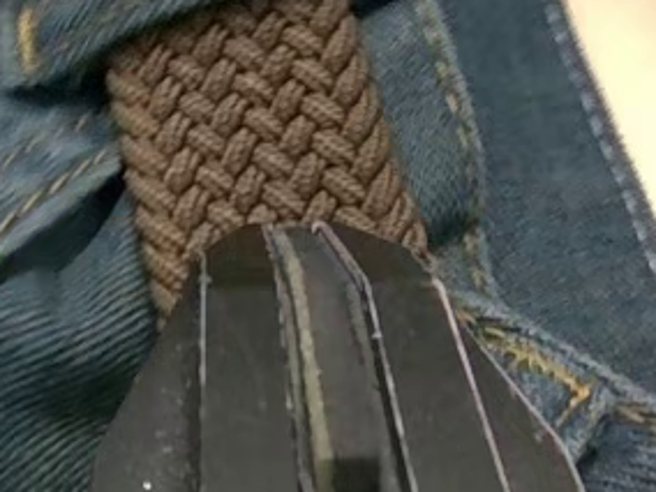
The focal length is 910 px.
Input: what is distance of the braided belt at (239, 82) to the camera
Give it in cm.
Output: Looks like 10.6 centimeters.
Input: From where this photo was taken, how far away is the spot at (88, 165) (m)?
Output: Close to 0.105 meters.
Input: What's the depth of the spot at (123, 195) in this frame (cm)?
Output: 10.6 centimeters or so.
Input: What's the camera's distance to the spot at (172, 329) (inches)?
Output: 2.7 inches.
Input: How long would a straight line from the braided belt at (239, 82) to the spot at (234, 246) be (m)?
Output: Somewhere around 0.031 meters.
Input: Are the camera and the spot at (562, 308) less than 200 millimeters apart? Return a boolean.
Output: True
